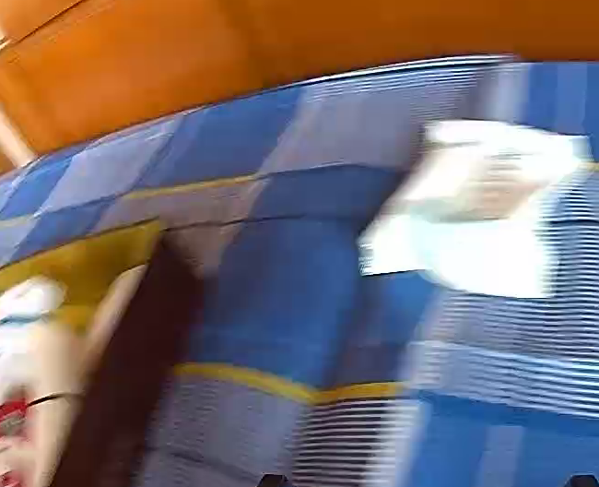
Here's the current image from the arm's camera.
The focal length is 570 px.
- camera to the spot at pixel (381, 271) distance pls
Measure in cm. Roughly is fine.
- Roughly 28 centimetres from the viewpoint.
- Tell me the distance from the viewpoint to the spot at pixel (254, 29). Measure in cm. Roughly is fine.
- Its depth is about 51 centimetres.
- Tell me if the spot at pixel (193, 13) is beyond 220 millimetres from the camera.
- yep
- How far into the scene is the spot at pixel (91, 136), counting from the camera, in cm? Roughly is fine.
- Around 74 centimetres.
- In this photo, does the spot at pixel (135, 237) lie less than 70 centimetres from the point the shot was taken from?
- yep
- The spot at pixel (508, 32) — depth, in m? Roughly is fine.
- Depth: 0.40 metres.
